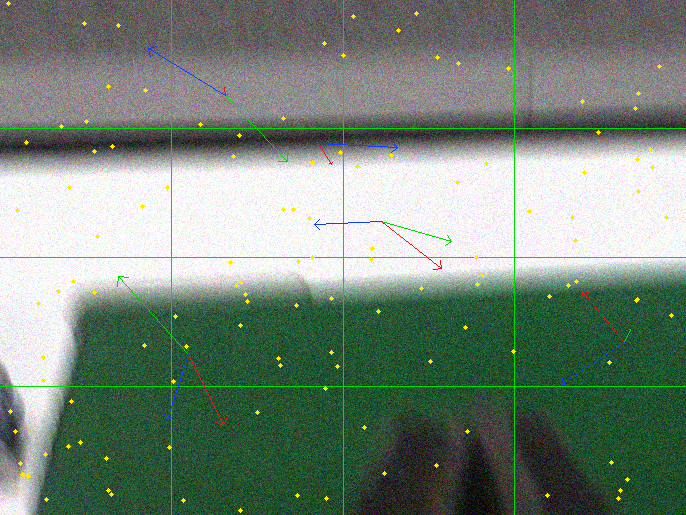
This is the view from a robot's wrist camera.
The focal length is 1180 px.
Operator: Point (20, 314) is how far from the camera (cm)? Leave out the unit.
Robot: 51.7
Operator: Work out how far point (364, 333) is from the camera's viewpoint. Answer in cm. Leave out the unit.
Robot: 39.4
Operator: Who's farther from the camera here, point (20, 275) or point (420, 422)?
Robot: point (20, 275)
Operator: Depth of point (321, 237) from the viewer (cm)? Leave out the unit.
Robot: 54.6
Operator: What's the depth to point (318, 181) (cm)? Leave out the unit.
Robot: 57.7
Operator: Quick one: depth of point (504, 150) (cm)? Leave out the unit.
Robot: 58.8
